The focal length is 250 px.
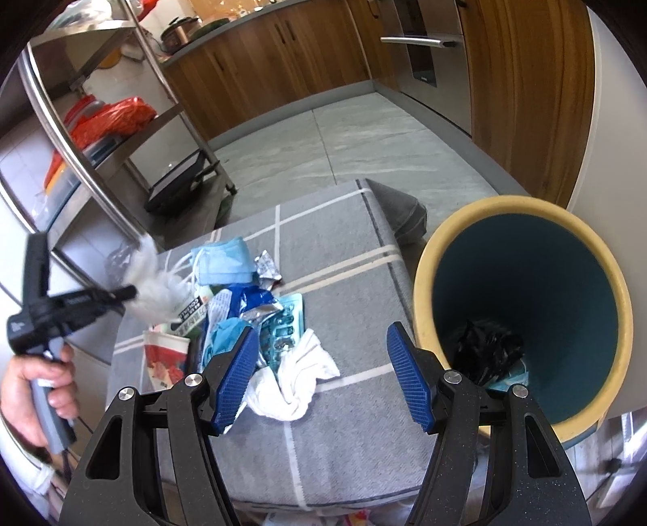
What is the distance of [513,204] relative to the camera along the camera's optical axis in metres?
0.219

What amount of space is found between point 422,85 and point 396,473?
105.7 centimetres

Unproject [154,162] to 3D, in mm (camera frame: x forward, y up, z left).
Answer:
(911, 503, 814)

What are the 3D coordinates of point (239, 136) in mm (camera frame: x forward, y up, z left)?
(1459, 891, 576)

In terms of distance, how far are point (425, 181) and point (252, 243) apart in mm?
558

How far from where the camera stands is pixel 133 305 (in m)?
0.232

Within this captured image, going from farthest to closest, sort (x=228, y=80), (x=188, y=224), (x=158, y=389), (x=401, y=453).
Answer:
(x=228, y=80) → (x=188, y=224) → (x=158, y=389) → (x=401, y=453)

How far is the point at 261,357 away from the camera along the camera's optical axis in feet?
0.766

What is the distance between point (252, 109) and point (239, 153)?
1.168ft

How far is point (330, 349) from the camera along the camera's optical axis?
0.756 feet

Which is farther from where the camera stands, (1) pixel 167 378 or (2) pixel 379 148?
(2) pixel 379 148

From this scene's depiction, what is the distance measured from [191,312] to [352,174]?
0.683 meters

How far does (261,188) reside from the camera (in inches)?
36.59

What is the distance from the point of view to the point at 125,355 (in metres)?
0.314

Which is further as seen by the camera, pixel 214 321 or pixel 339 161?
pixel 339 161

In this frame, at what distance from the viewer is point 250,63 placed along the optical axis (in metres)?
1.069

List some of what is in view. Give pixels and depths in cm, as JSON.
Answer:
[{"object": "bin", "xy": [425, 259], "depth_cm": 21.6}]

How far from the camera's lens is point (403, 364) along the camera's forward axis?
0.313ft
